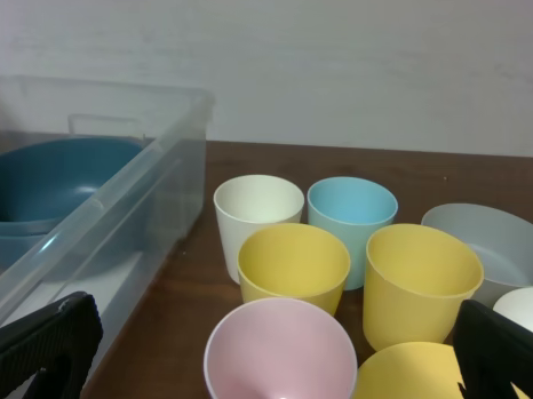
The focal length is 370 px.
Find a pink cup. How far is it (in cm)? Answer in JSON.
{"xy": [280, 353], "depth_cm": 23.0}
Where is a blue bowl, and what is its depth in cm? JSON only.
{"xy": [14, 197], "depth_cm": 36.0}
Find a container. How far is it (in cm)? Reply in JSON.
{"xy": [156, 118], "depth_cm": 41.4}
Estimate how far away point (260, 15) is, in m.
0.52
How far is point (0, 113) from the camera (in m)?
0.42
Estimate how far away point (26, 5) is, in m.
0.53
